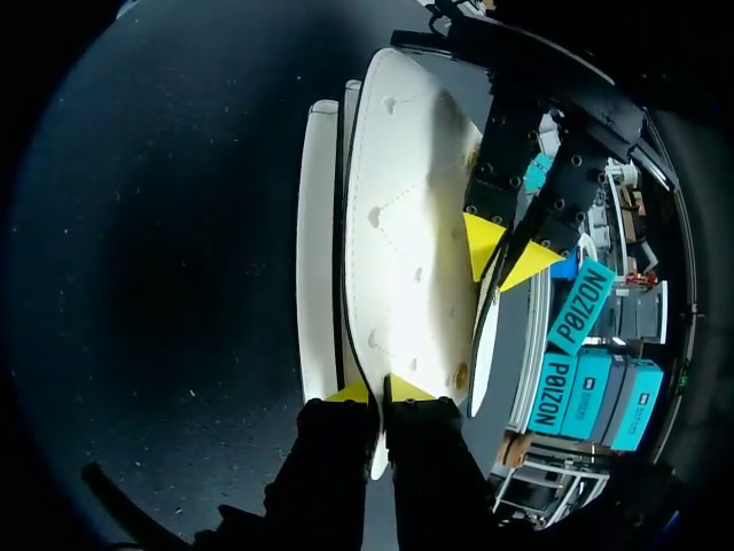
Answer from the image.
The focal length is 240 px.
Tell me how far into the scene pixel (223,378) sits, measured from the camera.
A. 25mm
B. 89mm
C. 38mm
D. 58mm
B
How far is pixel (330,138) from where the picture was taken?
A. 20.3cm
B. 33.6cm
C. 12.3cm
C
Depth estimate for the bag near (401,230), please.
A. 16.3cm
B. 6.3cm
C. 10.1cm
C
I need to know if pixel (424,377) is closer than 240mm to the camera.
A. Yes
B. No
A
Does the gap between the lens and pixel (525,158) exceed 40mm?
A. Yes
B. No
A
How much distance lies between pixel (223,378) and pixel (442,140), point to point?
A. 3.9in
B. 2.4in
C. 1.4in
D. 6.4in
D
